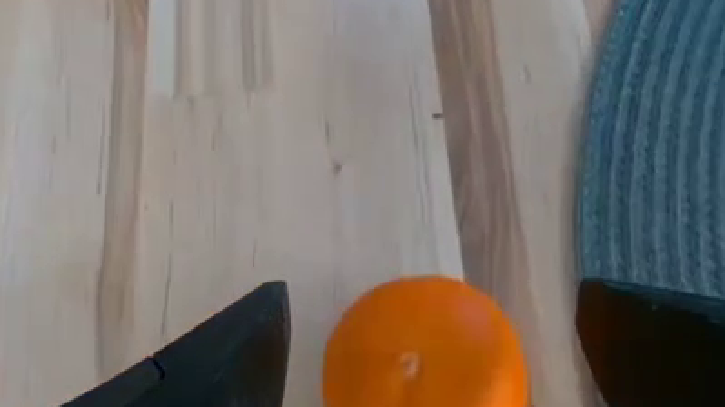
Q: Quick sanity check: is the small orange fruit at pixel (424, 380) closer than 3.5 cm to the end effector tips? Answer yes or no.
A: yes
